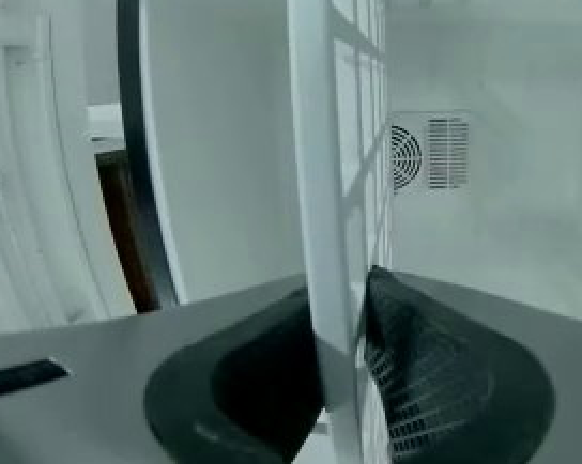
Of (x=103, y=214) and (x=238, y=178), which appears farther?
(x=103, y=214)

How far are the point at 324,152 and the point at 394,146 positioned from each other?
1.022 feet

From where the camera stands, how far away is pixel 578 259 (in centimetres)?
33.1

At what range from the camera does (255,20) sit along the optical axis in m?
0.282

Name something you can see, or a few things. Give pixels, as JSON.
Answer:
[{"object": "shelf", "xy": [332, 56]}]

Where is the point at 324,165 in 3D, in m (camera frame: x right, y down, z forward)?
(0.008, -0.015, 0.075)

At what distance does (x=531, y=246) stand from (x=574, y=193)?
0.290ft

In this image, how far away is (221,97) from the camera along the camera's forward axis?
0.267 metres

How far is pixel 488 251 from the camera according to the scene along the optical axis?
383 mm

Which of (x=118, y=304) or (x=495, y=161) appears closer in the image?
(x=495, y=161)

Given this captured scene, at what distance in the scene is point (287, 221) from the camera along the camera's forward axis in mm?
440

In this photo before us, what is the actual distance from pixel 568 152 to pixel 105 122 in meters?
2.051

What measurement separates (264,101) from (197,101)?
0.396 feet

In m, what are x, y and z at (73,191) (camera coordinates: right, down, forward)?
(-1.171, -0.144, 1.664)

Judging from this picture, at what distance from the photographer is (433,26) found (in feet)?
0.921

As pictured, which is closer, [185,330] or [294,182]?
[185,330]

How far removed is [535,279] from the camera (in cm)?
37.2

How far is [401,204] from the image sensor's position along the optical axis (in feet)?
1.269
